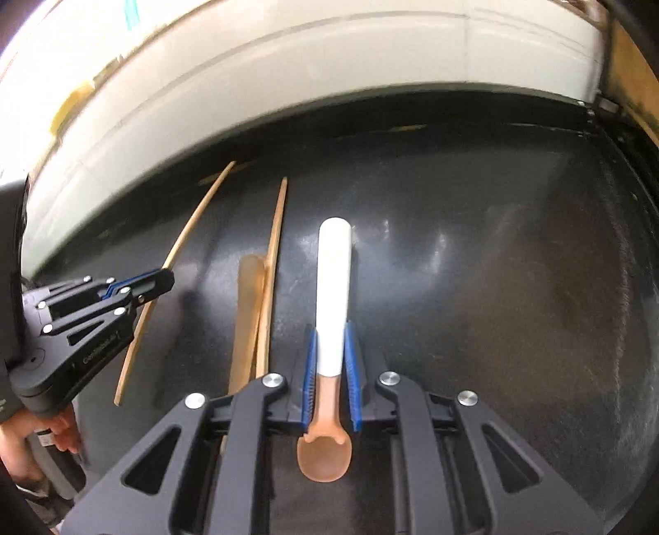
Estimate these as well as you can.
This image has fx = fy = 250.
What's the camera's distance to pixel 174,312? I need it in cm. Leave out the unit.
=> 16.5
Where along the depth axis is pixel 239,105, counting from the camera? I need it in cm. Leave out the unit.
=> 18.1
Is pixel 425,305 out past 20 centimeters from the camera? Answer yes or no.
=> no
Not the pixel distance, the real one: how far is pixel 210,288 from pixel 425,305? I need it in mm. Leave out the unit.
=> 140
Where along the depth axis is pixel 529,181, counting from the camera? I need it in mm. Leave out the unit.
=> 141
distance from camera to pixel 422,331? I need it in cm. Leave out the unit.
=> 12.2
